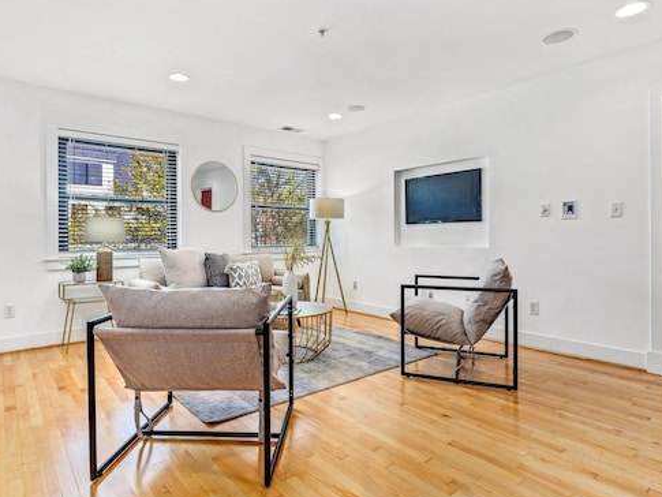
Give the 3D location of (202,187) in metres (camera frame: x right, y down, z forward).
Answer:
(-1.48, -0.70, 4.82)

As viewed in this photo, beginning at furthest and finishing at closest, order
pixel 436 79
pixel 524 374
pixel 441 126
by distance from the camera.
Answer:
pixel 441 126
pixel 436 79
pixel 524 374

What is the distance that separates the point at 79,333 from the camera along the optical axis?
13.3ft

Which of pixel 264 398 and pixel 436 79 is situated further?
pixel 436 79

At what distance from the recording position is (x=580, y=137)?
136 inches

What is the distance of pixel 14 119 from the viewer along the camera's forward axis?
143 inches

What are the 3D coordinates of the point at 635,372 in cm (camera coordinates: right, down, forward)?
(220, 89, 314)

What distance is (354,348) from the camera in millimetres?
3749

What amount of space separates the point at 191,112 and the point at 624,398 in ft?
14.9

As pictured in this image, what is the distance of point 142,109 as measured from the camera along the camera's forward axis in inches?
172

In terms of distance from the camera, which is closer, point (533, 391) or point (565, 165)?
point (533, 391)

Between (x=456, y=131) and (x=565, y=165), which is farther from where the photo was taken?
(x=456, y=131)

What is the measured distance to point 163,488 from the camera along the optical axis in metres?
1.70

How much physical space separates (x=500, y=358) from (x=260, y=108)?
335cm

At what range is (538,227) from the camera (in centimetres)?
375

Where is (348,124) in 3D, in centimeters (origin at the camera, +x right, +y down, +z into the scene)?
(21, -152, 516)

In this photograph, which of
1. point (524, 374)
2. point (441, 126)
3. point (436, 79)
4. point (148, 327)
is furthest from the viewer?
point (441, 126)

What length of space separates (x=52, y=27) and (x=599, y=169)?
4.06m

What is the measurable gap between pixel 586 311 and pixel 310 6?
3078mm

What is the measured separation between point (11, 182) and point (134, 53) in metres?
1.68

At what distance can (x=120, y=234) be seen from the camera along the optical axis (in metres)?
3.86

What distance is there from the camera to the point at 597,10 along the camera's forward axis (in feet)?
8.43

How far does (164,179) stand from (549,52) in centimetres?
380
